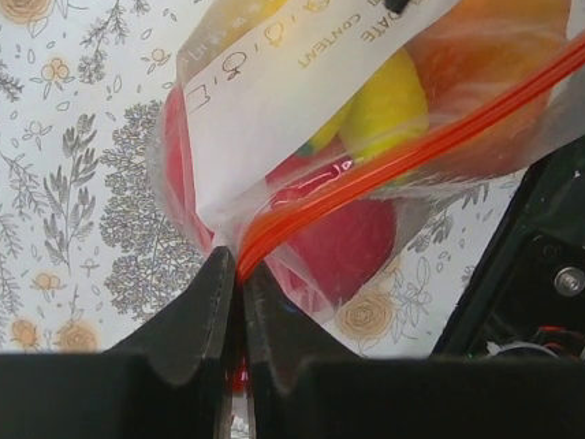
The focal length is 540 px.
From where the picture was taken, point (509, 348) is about 37 centimetres away.
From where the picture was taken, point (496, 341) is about 37 centimetres away.
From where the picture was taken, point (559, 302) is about 37 centimetres away.
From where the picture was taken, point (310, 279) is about 17 centimetres away.
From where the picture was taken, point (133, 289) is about 36 centimetres away.
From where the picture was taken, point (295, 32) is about 16 centimetres away.
